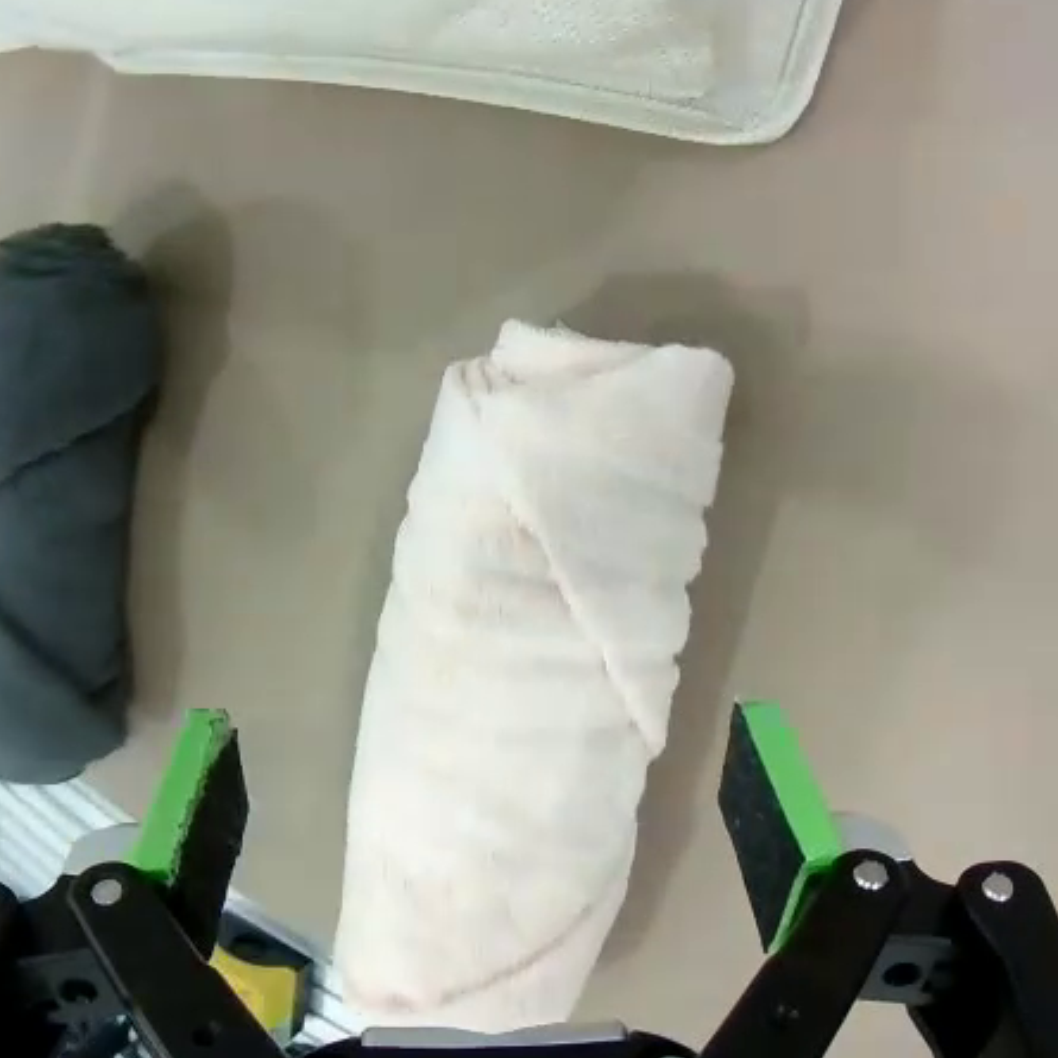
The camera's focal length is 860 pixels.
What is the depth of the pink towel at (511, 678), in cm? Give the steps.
Actual size ~ 7.3 cm
Edge pixels: (375, 650), (668, 711)
Size in the image = sqrt((668 - 375)**2 + (711 - 650)**2) = 299 px
Depth = focal length * actual size / size in the image = 860 * 7.3 / 299 = 21.0 cm
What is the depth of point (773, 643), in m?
0.228
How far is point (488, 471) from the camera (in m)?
0.179
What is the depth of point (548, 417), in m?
0.176
